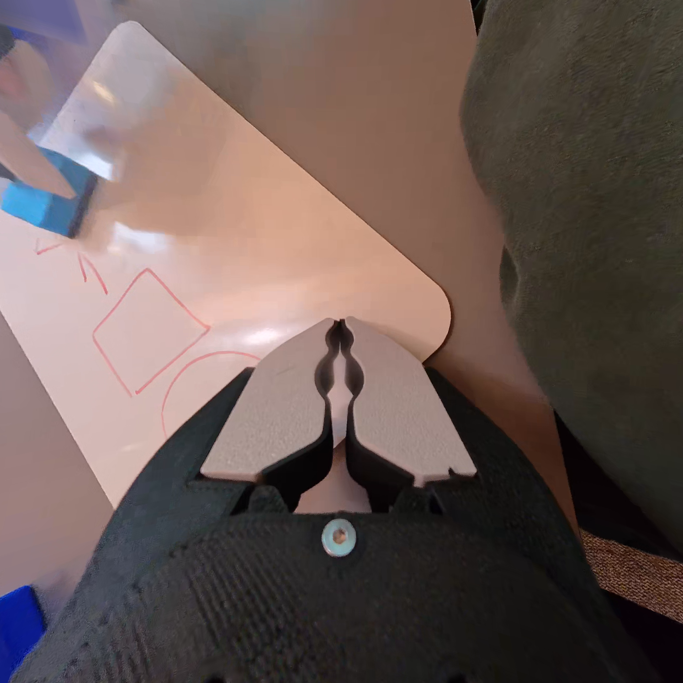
- How much distance separates the camera from point <274, 73>, in centimetres? No need to be exact. Format: JSON
- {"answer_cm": 17}
- What's the distance from my viewpoint to point <115, 396>, in centimetres? No need to be exact. Format: JSON
- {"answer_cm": 19}
- I want to know how far point <2, 432> is from the camera. Measure in centimetres. No need to be exact. Format: JSON
- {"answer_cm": 22}
- What's the distance to point <534, 383> from the camera position, in centimetres? No need to be exact. Format: JSON
- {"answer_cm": 12}
- I'm trying to figure out if point <654, 233> or point <239, 9> is closer to the camera. Which? Format: JSON
- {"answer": "point <654, 233>"}
- Along the viewing direction, how far away is point <652, 208>, in centimetres? No need to be exact. Format: JSON
- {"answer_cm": 7}
- Next, the distance between point <274, 73> and point <239, 9>. Measure in centimetres. No need to be exact. Format: JSON
- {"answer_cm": 6}
